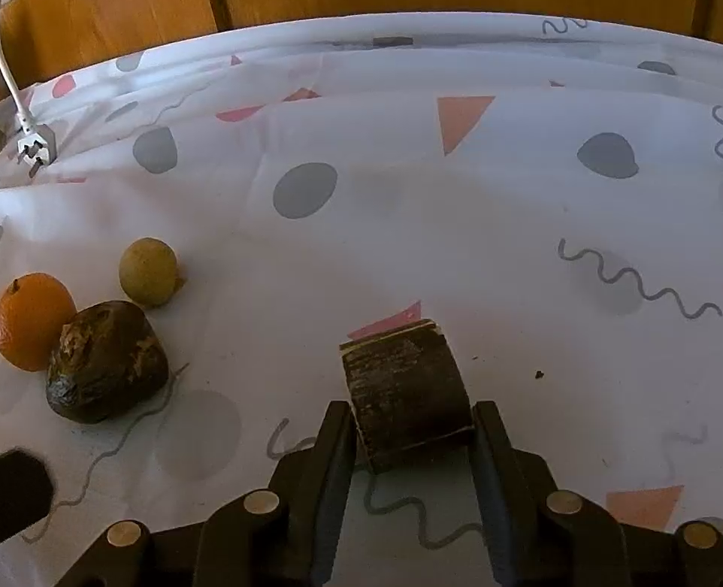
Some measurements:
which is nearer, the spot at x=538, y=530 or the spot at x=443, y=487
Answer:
The spot at x=538, y=530 is closer to the camera.
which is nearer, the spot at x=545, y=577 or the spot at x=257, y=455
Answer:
The spot at x=545, y=577 is closer to the camera.
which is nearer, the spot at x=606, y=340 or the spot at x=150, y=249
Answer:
The spot at x=606, y=340 is closer to the camera.
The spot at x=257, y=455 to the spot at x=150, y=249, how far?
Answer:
Roughly 8.8 cm.
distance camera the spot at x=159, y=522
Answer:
Estimated at 11.4 cm.
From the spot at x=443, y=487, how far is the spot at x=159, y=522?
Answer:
That's roughly 8.2 cm.
